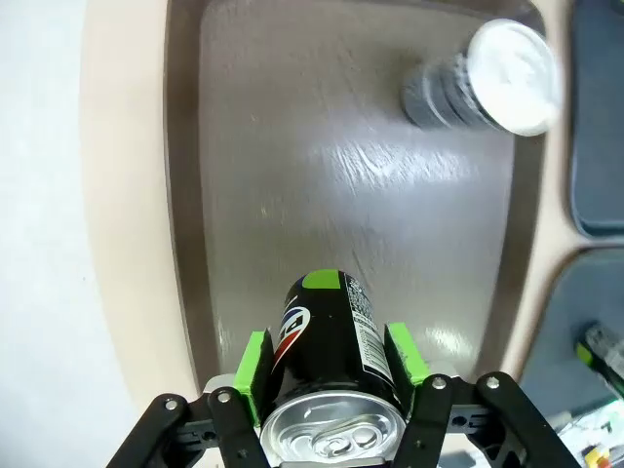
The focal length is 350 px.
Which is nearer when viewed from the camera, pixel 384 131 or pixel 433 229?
pixel 384 131

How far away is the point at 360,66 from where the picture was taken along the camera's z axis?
23.3 cm

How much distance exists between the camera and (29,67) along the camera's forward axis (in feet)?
0.708

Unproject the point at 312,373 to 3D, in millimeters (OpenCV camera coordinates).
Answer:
(0, 46, 114)

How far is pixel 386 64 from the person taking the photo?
233mm

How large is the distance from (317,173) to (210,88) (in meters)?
0.101

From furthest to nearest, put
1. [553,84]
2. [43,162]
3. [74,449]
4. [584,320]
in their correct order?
[74,449]
[584,320]
[43,162]
[553,84]

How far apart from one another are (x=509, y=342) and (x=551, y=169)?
16.5cm

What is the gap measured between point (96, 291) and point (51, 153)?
13.2 cm

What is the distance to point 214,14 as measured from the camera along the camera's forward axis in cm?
21.6

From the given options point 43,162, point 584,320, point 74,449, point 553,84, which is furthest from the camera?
point 74,449

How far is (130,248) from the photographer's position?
0.887 ft

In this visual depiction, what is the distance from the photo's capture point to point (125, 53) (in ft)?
0.727

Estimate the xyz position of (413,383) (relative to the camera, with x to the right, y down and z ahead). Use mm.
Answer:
(34, 49, 109)

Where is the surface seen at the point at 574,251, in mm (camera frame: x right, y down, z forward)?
(267, 13, 289)

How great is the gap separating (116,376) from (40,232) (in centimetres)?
16.7

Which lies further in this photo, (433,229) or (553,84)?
(433,229)

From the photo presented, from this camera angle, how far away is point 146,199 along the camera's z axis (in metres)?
0.258

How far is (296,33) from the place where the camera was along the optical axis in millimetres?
224

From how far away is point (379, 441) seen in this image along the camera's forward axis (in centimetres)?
10.3

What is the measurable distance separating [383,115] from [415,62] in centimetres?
4.9

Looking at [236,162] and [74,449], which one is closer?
[236,162]

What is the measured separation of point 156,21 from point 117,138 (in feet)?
0.318
